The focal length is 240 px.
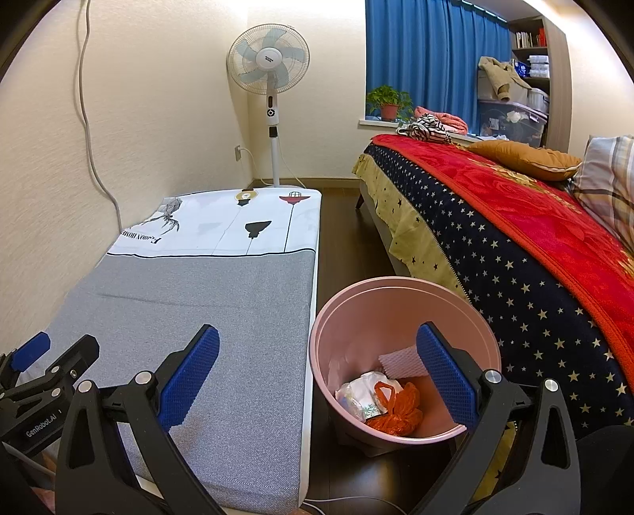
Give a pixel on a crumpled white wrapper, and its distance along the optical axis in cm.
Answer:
[359,394], 39.3 cm

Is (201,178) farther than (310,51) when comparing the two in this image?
No

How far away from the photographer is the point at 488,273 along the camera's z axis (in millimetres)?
274

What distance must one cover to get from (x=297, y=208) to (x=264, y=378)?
40.8cm

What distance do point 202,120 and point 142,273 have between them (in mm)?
776

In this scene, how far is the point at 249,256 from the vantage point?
15.89 inches

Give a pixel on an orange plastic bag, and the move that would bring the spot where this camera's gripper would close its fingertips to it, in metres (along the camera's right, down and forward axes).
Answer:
(396, 412), offset (0.139, 0.230, 0.221)

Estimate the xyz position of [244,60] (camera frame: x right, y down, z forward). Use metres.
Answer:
(-0.376, -1.045, 0.909)

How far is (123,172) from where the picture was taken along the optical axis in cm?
43.4

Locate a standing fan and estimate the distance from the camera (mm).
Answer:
(274,79), 1056 mm

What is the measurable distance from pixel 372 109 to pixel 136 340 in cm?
198.2

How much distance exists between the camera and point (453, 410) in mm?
64

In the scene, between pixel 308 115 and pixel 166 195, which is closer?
pixel 166 195

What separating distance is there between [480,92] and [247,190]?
2471 mm

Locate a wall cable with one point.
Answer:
[88, 139]

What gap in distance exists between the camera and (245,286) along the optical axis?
13.47 inches

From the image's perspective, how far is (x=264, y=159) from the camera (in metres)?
1.561

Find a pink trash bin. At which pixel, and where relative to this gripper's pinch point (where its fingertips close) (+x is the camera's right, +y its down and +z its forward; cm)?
[349,317], offset (4.8, 4.9, 22.6)

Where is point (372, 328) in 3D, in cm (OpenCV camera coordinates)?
(9.4, 11.4, 39.1)

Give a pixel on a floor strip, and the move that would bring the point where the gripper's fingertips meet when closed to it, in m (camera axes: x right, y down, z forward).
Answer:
(341, 238), offset (0.120, -0.146, 1.063)

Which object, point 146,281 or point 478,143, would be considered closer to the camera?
point 146,281

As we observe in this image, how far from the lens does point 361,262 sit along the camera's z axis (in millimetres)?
1040

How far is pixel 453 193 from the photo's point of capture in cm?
38.1
